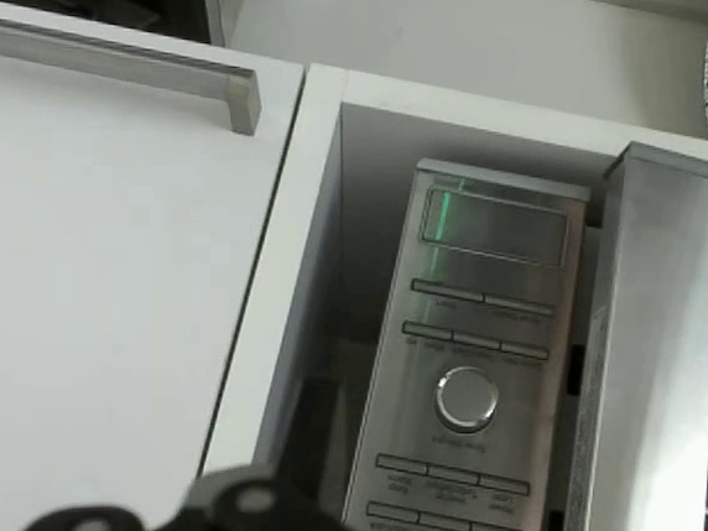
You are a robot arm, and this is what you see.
distance from camera to the round knob at <466, 400>? Answer: around 38.9 cm
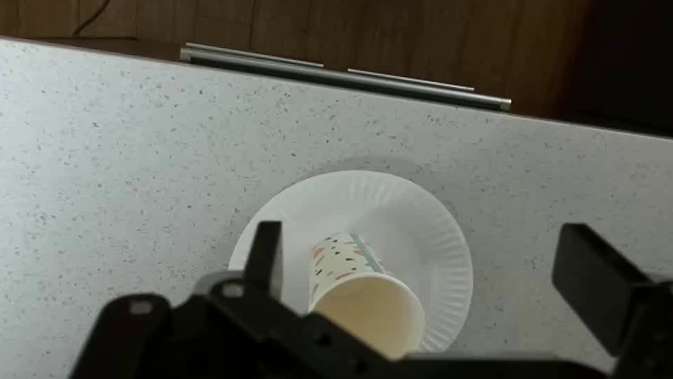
distance from camera to the speckled pale-grey bench at <82, 159>? Answer: around 40.0 cm
